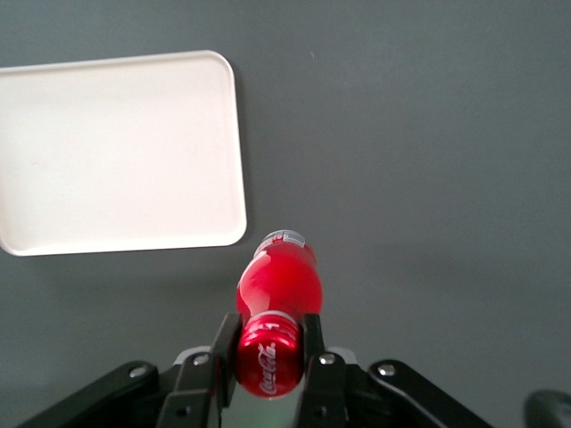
I'd like the distance from the camera to pixel x=407, y=361. Measure in centimeters.
Answer:
About 52.9 cm
I'd like the distance from the camera to pixel x=463, y=26. Measure in centimeters.
Answer:
About 45.1 cm
I'd like the distance from the camera to pixel x=91, y=303. Measure in centimeters.
Answer:
About 53.0 cm
I'd like the distance from the camera to pixel x=416, y=263. Measure in centimeters.
Answer:
About 50.4 cm
